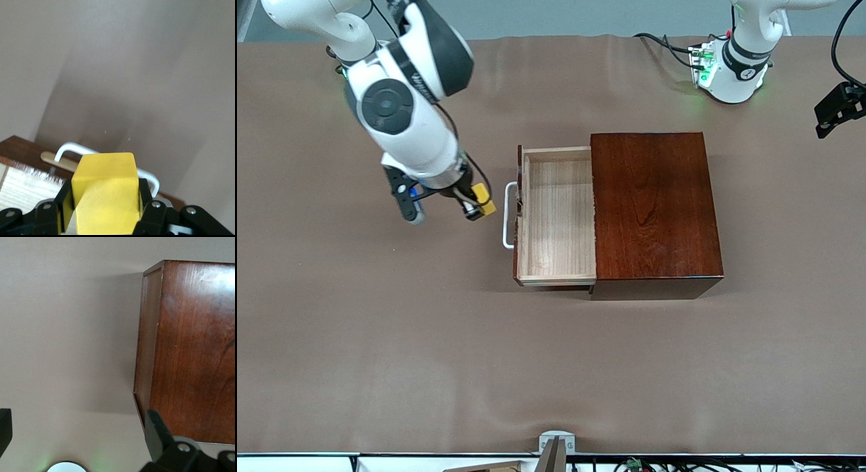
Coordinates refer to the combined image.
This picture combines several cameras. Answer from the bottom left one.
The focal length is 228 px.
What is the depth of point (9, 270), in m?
0.614
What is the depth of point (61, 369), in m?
0.654
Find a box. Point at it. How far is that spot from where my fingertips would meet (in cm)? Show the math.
Where the fingertips would meet: pixel (78, 421), depth ≈ 16.4 cm
Box: pixel (214, 362), depth ≈ 41.7 cm
Forward = object depth − fingertip depth = 41.7 − 16.4 = 25.3 cm
Right of the fingertips ≈ 23.4 cm
Down from the fingertips ≈ -1.2 cm
Distance = √(forward² + right² + down²) = √(25.3² + 23.4² + (-1.2)²) = 34.5 cm
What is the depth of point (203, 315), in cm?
40.3
